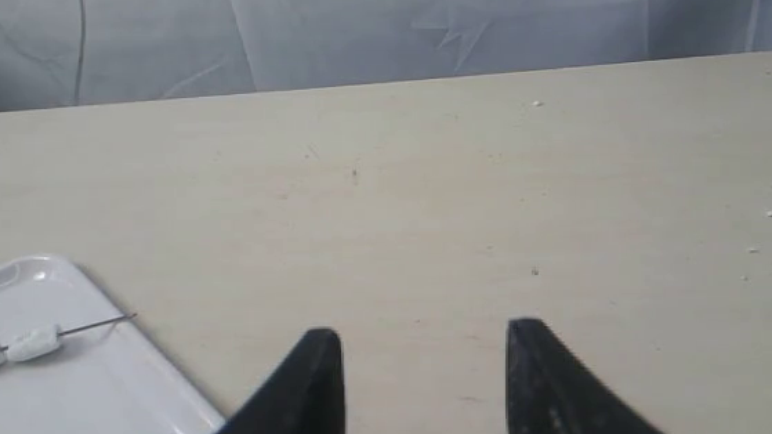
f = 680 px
What do the fingertips have to move, sideways, up/down and forward/back, to reach the tray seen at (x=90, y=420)?
(A) 16.7cm to the right, then 15.9cm down, then 19.0cm forward
(B) 16.7cm to the left, then 15.9cm up, then 19.0cm forward
(C) 16.7cm to the left, then 15.9cm down, then 19.0cm forward
(D) 16.7cm to the right, then 15.9cm up, then 19.0cm forward
C
